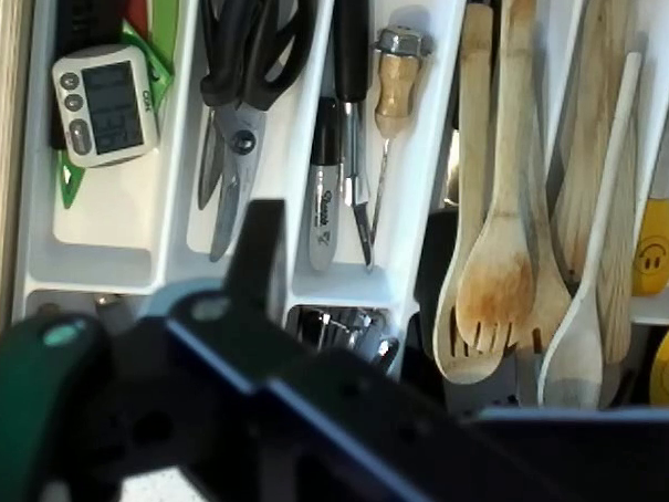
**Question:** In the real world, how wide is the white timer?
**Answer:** From the image, the width of the white timer is estimated at 62 millimeters.

